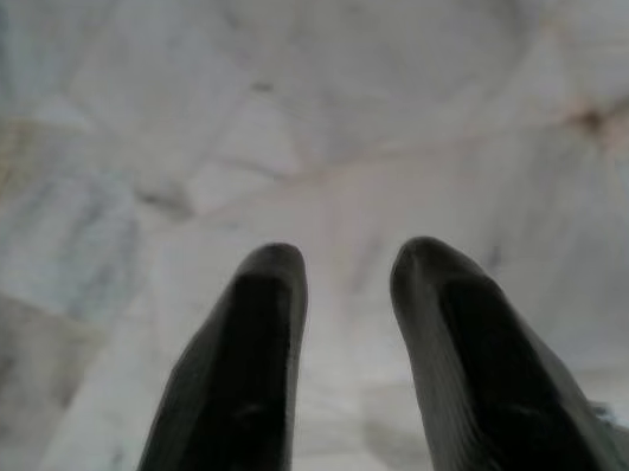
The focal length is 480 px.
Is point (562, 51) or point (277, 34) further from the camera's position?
point (277, 34)

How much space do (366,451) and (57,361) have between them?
1.822ft

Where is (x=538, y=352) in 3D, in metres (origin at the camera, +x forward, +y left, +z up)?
(0.063, -0.029, -0.015)

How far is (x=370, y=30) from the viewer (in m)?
0.786

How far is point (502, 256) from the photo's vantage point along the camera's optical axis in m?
0.653

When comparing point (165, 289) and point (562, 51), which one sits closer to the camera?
point (562, 51)

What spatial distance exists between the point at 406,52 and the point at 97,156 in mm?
558

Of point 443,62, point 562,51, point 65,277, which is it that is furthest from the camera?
point 65,277

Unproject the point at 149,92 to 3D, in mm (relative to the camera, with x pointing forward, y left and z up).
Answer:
(828, 283, 246)

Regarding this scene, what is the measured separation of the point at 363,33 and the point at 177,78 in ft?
1.053

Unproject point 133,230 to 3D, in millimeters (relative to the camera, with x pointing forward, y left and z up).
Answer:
(824, 308, 9)

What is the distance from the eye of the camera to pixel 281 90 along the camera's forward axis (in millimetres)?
786

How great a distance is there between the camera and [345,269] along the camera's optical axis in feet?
2.383

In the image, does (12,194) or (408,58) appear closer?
(408,58)

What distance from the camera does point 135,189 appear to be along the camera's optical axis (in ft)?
2.711

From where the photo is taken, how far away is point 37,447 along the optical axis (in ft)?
2.795

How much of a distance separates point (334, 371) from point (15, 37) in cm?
85.2

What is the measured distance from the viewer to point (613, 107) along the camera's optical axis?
63.1 cm

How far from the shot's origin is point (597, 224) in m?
0.621

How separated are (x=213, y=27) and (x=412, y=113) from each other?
36.4 centimetres

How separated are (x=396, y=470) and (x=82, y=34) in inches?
35.23

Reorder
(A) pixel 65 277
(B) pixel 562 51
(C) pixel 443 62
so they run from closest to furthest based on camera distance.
(B) pixel 562 51
(C) pixel 443 62
(A) pixel 65 277

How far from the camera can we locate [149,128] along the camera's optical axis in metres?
0.825
